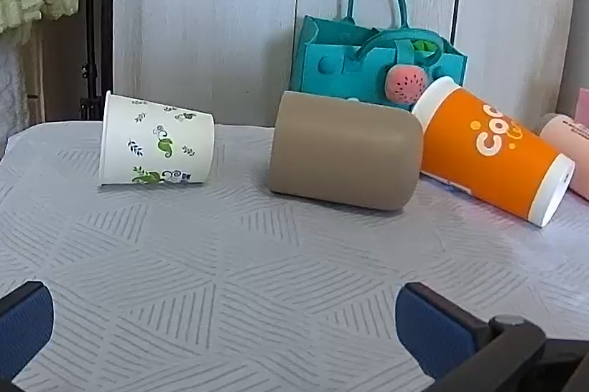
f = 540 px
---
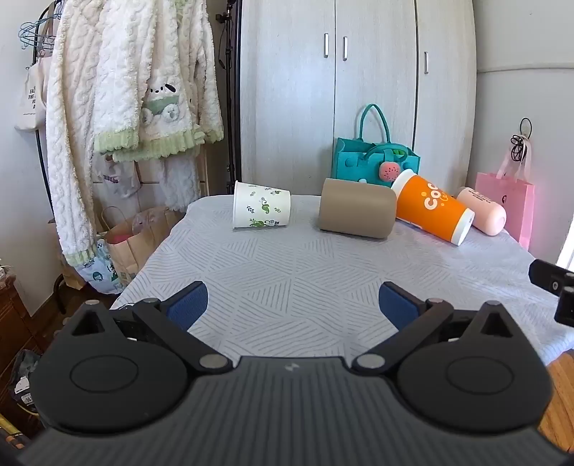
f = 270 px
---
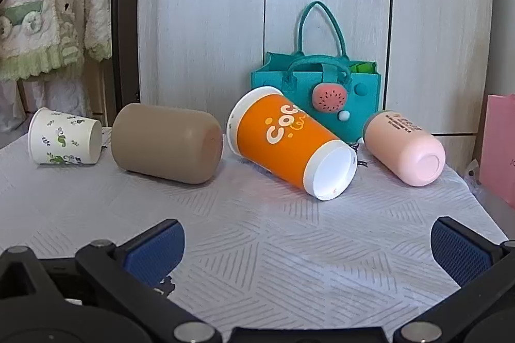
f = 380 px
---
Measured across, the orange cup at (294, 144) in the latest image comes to 7.1 centimeters.
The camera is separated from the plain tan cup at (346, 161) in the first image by 36.3 centimeters.
